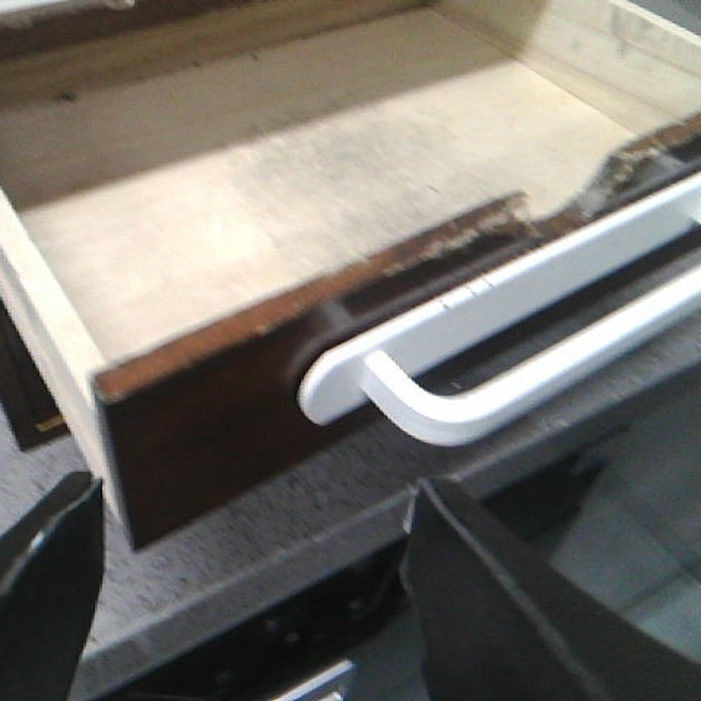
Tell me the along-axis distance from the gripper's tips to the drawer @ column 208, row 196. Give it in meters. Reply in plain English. Approx. 0.226 metres.
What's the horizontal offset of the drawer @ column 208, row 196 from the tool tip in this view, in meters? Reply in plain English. Maybe 0.021 metres to the left.
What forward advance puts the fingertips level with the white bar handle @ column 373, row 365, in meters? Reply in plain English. Approx. 0.089 metres.
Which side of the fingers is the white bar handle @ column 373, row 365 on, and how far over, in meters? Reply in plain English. Something like 0.033 metres to the right.
